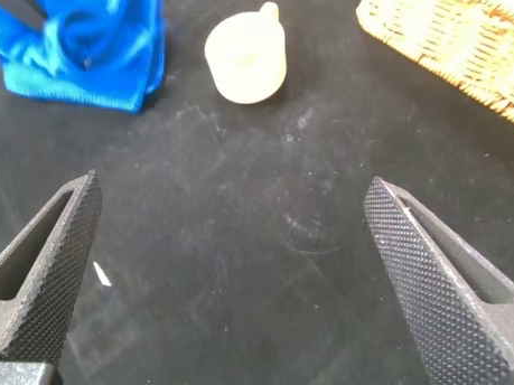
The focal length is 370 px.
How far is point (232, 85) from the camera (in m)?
0.262
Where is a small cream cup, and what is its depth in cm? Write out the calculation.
Location: (246, 39)
Opposite edges: (211, 69), (284, 45)
Span in pixels = √((284 - 211)² + (69 - 45)²) = 77 px
Actual span ≈ 5.2 cm
Distance from the camera = focal length × actual span / span in pixels = 370 × 5.2 / 77 = 25.0 cm
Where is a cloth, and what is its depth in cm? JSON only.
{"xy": [87, 62], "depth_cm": 27.6}
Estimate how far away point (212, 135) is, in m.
0.276
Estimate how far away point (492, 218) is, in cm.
20.7
